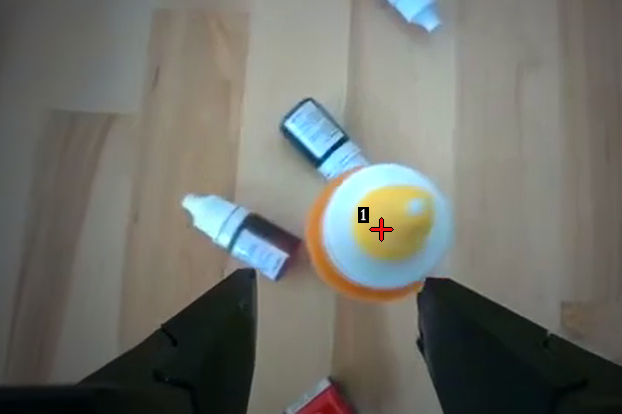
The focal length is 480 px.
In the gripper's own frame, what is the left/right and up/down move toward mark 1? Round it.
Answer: 0.01 m right / 0.02 m up
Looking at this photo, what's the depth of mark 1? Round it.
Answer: ~0.09 m
